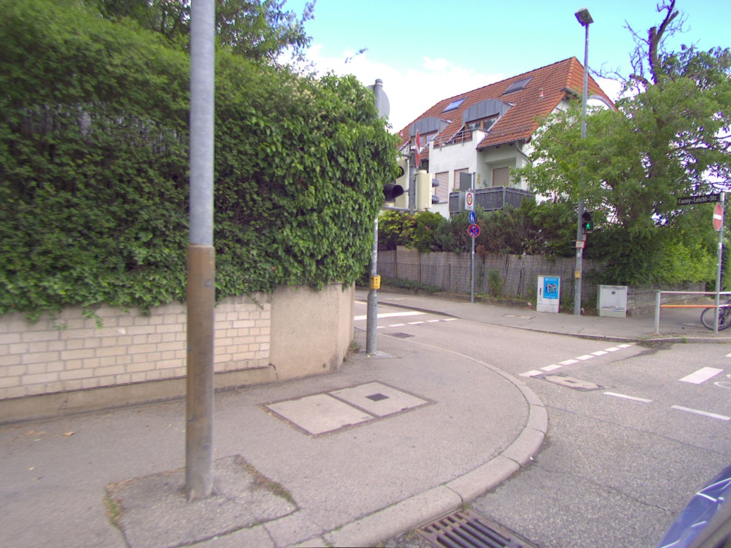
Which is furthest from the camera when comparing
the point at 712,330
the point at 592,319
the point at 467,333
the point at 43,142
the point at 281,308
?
the point at 592,319

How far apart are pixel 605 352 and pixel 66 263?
27.1 feet

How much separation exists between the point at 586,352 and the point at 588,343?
1.03 metres

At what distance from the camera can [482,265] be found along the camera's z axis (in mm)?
15651

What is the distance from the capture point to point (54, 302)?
3518 millimetres

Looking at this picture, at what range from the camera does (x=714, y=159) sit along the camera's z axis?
11.0 metres

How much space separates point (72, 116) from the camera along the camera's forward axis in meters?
3.48

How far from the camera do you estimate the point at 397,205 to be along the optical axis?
7.23m

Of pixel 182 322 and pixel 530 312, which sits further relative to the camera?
pixel 530 312

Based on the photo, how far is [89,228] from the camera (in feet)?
12.0

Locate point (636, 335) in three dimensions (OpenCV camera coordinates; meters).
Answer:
(5.95, 1.31, 10.26)

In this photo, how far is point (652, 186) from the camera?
1199cm

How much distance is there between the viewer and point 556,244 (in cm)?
1410

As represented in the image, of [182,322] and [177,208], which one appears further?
[177,208]

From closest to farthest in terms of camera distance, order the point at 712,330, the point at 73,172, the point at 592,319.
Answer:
the point at 73,172
the point at 712,330
the point at 592,319

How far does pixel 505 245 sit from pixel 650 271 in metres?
4.49

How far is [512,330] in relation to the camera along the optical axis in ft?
33.9

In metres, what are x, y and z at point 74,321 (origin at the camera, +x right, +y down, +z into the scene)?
(-2.42, 0.38, 3.67)

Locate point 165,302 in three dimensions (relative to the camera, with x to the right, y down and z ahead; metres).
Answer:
(-1.86, 0.26, 4.14)

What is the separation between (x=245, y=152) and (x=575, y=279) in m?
12.4

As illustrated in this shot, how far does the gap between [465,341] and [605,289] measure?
6665 mm

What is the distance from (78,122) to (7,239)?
1.18m

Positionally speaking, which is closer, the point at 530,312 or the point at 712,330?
the point at 712,330
